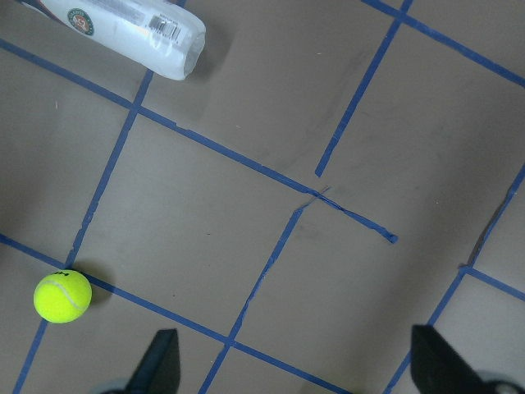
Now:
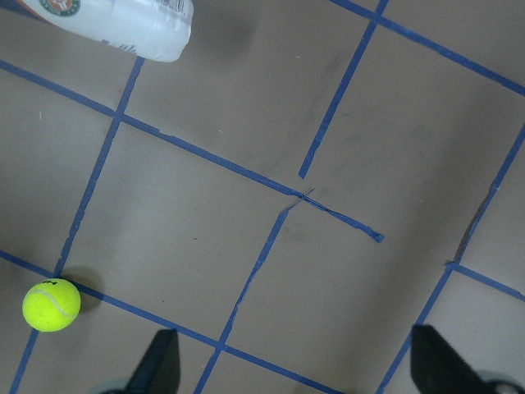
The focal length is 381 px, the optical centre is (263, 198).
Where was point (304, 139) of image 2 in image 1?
[322, 137]
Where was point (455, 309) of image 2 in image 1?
[466, 312]
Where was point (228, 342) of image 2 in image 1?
[237, 338]
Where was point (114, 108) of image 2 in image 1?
[131, 100]
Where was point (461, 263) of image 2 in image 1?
[474, 267]
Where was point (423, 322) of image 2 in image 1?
[433, 324]
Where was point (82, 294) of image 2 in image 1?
[93, 286]
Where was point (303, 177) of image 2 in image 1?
[319, 176]
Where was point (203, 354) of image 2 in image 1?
[212, 350]
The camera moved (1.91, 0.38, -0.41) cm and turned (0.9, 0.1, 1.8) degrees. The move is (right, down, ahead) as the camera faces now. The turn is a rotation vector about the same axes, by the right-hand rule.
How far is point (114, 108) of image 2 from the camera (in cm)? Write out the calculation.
Match in image 1: (131, 100)
Lens distortion: small
With the camera's turn undone = (131, 100) rotated by (-0.9, -0.1, -1.8) degrees = (128, 110)
Shift in x = 128 - 114 = 14 px
Pixels from centre = 128 - 263 = -135 px
Depth = (focal length * move right - pixels from centre * move ahead) / shift = (381 * 1.91 - (-135) * (-0.41)) / 14 = (727.71 - 55.35) / 14 = 672.36 / 14 = 48.0 cm
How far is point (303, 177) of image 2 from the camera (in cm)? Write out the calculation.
Match in image 1: (319, 176)
Lens distortion: small
With the camera's turn undone = (319, 176) rotated by (-0.9, -0.1, -1.8) degrees = (318, 180)
Shift in x = 318 - 303 = 15 px
Pixels from centre = 318 - 263 = 55 px
Depth = (focal length * move right - pixels from centre * move ahead) / shift = (381 * 1.91 - 55 * (-0.41)) / 15 = (727.71 - (-22.55)) / 15 = 750.26 / 15 = 50.0 cm
